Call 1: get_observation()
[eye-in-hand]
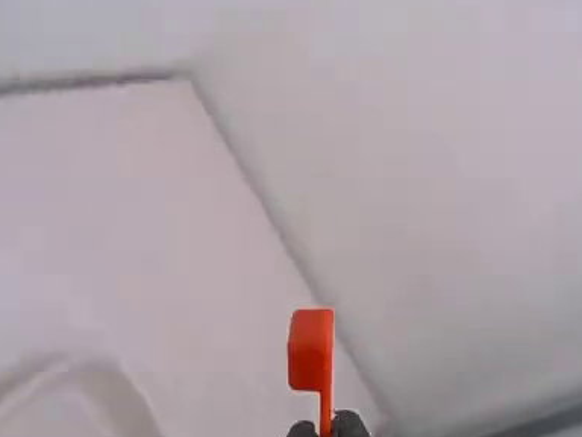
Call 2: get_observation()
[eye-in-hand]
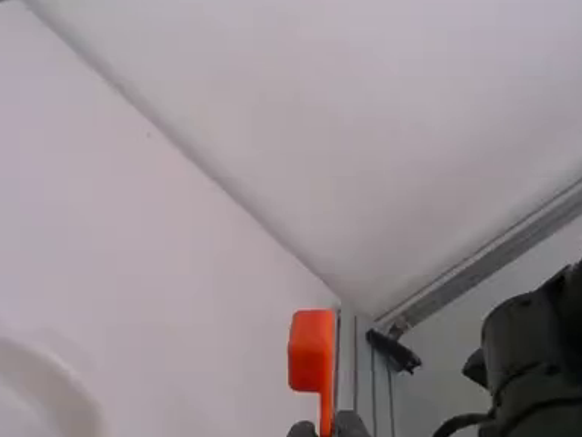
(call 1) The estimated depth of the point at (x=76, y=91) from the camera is 73 cm.
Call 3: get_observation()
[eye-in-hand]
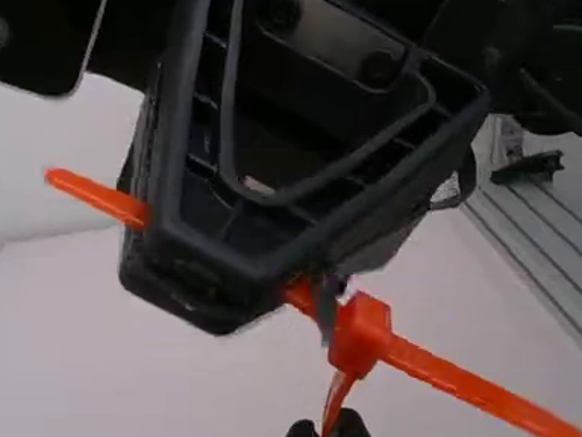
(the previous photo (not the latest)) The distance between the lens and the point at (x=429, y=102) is 89 cm.
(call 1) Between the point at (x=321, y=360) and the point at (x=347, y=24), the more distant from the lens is the point at (x=347, y=24).
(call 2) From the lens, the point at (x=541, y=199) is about 94 cm away.
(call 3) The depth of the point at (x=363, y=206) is 9 cm.
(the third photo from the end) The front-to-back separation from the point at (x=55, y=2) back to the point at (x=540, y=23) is 29 cm.
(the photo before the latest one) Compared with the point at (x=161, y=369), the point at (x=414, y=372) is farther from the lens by 37 cm.
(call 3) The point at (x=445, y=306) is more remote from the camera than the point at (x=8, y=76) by 51 cm.
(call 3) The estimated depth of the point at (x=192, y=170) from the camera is 8 cm.
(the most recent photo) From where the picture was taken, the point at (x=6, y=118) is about 83 cm away.
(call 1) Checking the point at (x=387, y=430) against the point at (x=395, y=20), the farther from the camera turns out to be the point at (x=387, y=430).
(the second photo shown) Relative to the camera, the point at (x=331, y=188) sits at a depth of 97 cm.
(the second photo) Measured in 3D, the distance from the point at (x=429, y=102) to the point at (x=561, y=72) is 20 cm.
